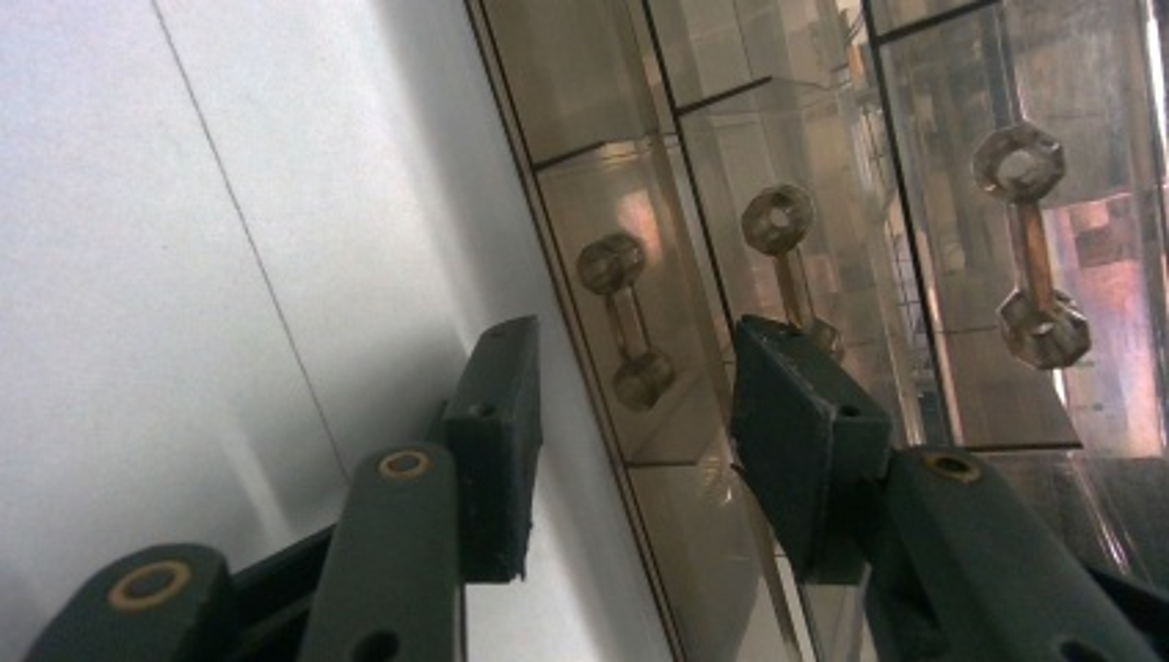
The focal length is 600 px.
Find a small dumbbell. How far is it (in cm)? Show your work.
Pixel: (1046, 329)
Edge pixels: (1013, 127), (1049, 367)
Apparent span = sqrt((1049 - 1013)^2 + (367 - 127)^2) = 243 px
Physical span ≈ 3.6 cm
Distance from the camera = focal length * physical span / apparent span = 600 * 3.6 / 243 = 8.9 cm
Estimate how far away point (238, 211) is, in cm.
7.9
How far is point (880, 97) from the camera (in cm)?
9.4
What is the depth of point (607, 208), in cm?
12.3
